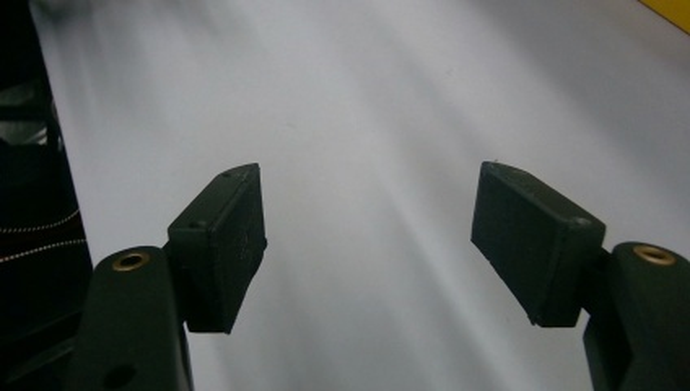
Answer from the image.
In camera coordinates, the spot at <318, 311> has a depth of 17.7 centimetres.
The direct distance between the spot at <524, 347> and the spot at <318, 311> works out to 9.5 centimetres.
The additional distance from the camera to the spot at <257, 41>, beyond the spot at <630, 230>, is 9.1 centimetres.
The image puts the spot at <375, 230> at a depth of 18.5 centimetres.
In camera coordinates, the spot at <524, 347> has a depth of 15.2 centimetres.
The z-distance from the camera to the spot at <430, 313> is 16.5 centimetres.
